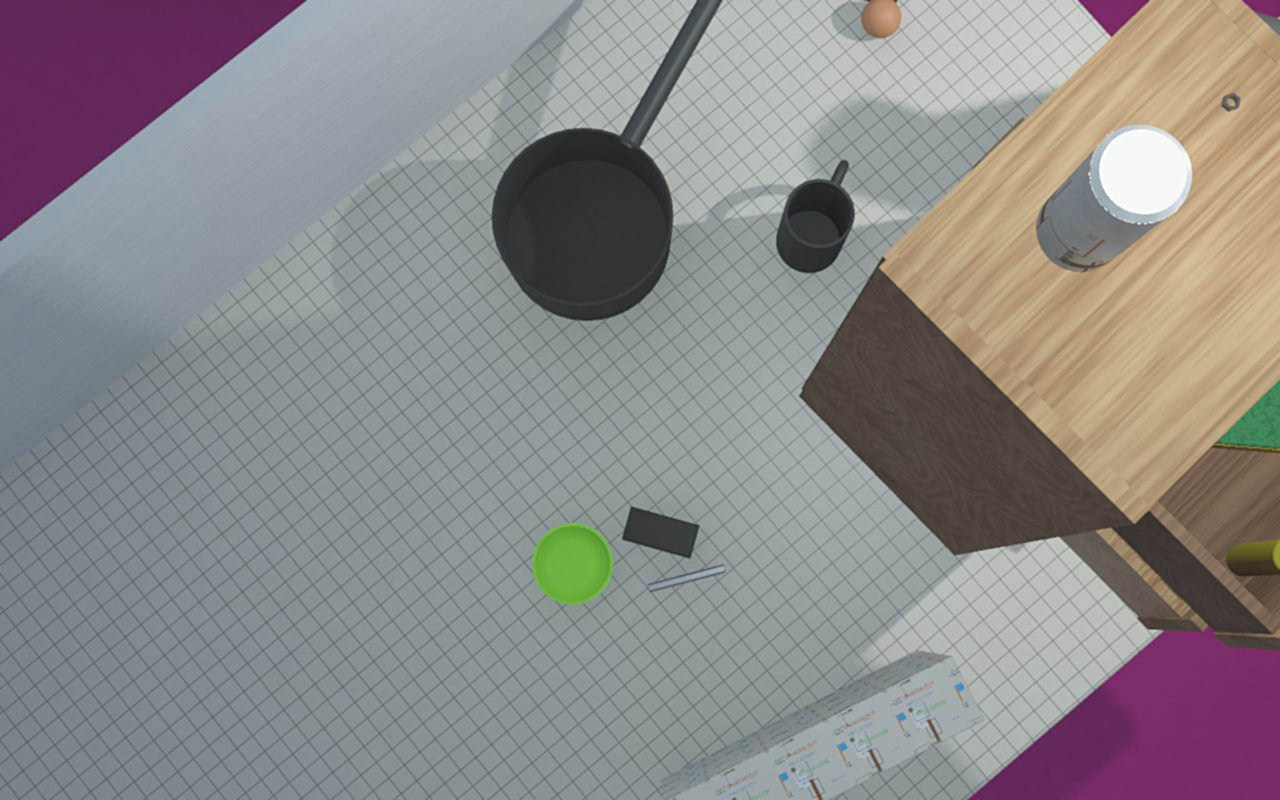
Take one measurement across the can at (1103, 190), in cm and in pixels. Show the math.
True size ~ 5.0 cm
Endpoints: (1079, 165), (1146, 233)
Apparent size = sqrt((1146 - 1079)**2 + (233 - 165)**2) = 95 px
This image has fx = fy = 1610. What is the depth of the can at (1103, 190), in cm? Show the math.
Distance = focal length * true size / apparent size = 1610 * 5.0 / 95 = 84.7 cm
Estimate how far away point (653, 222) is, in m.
1.59
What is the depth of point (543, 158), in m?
1.56
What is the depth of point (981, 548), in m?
1.41
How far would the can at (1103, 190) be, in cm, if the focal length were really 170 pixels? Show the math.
Distance = focal length * true size / apparent size = 170 * 5.0 / 95 = 8.9 cm
